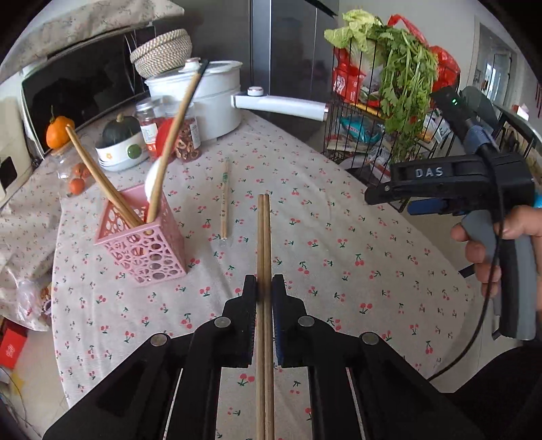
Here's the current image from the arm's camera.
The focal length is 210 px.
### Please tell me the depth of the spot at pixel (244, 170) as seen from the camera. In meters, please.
About 0.384 meters.

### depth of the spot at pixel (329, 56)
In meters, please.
Close to 0.877 meters.

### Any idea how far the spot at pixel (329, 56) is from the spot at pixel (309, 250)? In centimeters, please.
That's roughly 126.1 centimeters.

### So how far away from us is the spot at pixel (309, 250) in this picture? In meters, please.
Approximately 0.268 meters.

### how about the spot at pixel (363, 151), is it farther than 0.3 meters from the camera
Yes.

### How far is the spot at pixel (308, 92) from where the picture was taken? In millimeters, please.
Estimated at 849 millimeters.

